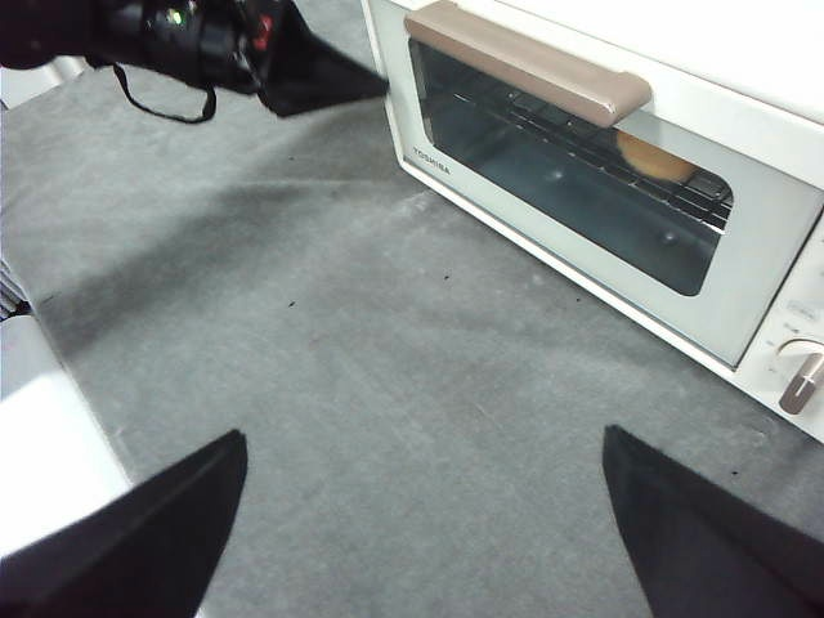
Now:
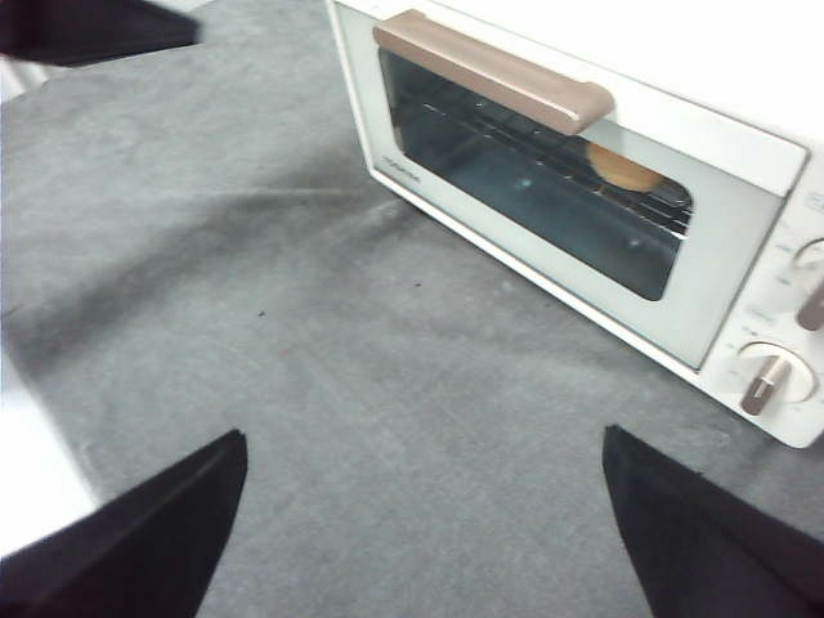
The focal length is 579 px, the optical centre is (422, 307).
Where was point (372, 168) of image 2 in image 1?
[402, 159]
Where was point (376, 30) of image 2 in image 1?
[407, 20]
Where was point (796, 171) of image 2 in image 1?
out of view
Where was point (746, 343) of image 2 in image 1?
[786, 340]
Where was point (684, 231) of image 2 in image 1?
[722, 224]
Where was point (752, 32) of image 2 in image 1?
[798, 20]
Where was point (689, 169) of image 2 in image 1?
[729, 161]
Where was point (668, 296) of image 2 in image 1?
[705, 291]
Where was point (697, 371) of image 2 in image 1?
[734, 368]
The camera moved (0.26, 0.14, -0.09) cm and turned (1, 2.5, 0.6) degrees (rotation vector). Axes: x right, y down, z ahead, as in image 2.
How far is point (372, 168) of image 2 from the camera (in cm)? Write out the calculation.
Match in image 1: (402, 159)
Lens distortion: small
With the camera's turn undone = (402, 159) rotated by (-1, -2.5, -0.6) degrees = (375, 170)
Disparity in x = 375 - 372 = 3 px, too small to triangulate
Depth ≈ 47.2 cm
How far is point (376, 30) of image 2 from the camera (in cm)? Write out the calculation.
Match in image 1: (407, 20)
Lens distortion: small
With the camera's turn undone = (407, 20) rotated by (-1, -2.5, -0.6) degrees = (379, 32)
Disparity in x = 379 - 376 = 3 px, too small to triangulate
Depth ≈ 30.8 cm
